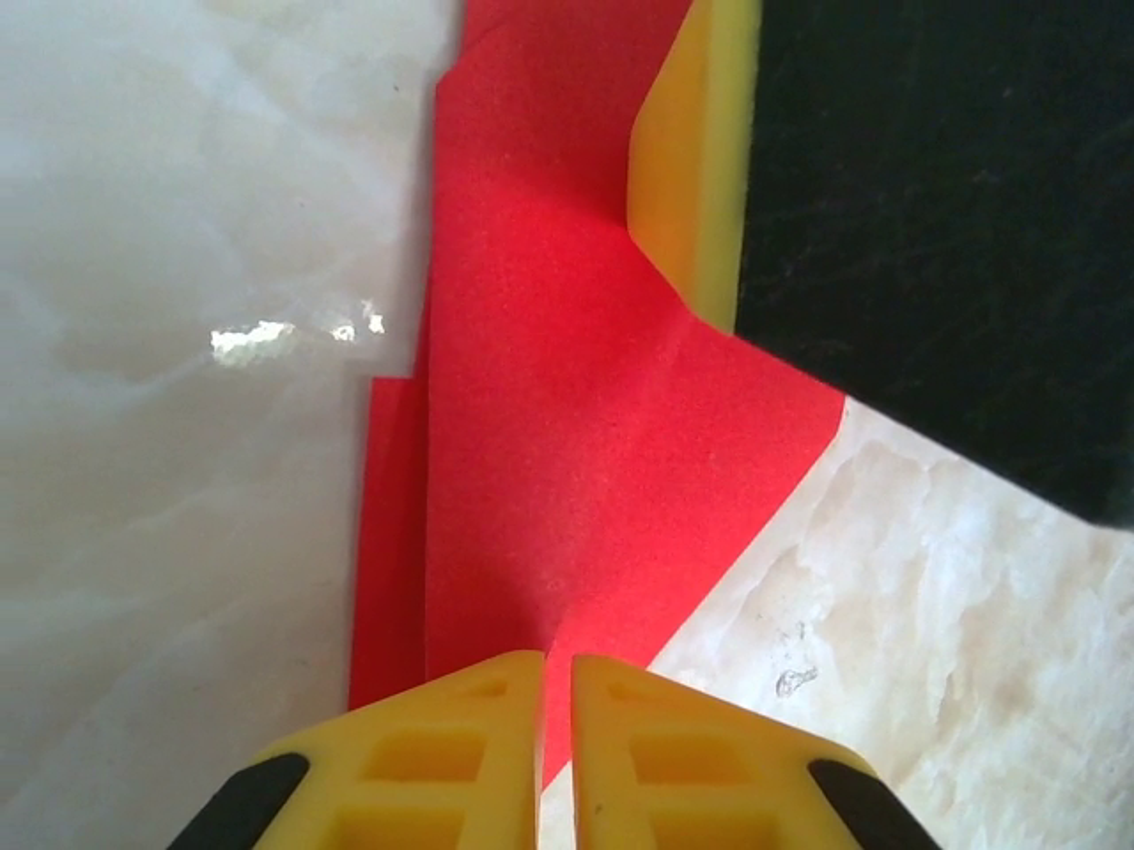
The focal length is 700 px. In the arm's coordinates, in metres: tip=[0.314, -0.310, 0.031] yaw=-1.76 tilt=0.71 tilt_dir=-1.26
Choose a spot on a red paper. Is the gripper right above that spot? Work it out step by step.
Red paper: at (567, 445)
Where the gripper would land: (504, 647)
Offset right in the picture ≈ 0.010 m
Offset up in the picture ≈ 0.031 m
Picture right, in the arm's axes = (cos(yaw), sin(yaw)) = (cos(-1.76), sin(-1.76)) = (-0.188, -0.982)
Picture up, in the arm's axes = (-sin(yaw), cos(yaw)) = (0.982, -0.188)
Move = offset right × picture right + offset up × picture up = 0.010 × (-0.188, -0.982) + 0.031 × (0.982, -0.188) = (0.029, -0.016) m
New position = tip + move = (0.314, -0.310) + (0.029, -0.016) = (0.343, -0.326) m
Length of the move = √(0.029² + (-0.016)²) = 0.033 m
Lined up (within 0.02 m)? 0.033 ≥ 0.02, so no
